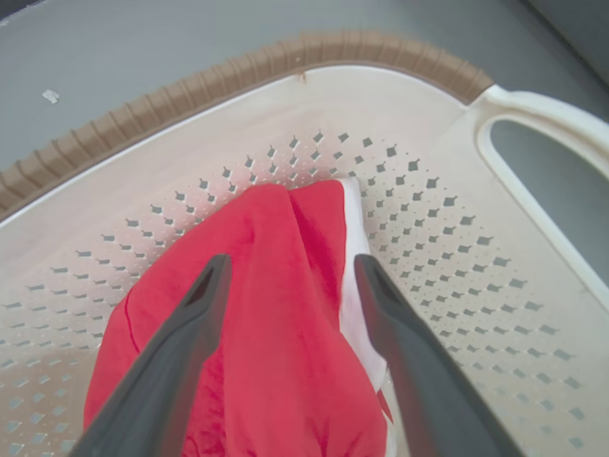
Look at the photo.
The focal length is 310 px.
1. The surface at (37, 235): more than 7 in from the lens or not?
No.
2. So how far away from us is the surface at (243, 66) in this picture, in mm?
110
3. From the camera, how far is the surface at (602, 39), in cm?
22.8
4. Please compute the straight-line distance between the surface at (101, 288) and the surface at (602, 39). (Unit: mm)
405
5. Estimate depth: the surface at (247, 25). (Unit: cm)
29.9
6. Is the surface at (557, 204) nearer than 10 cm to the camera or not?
No.
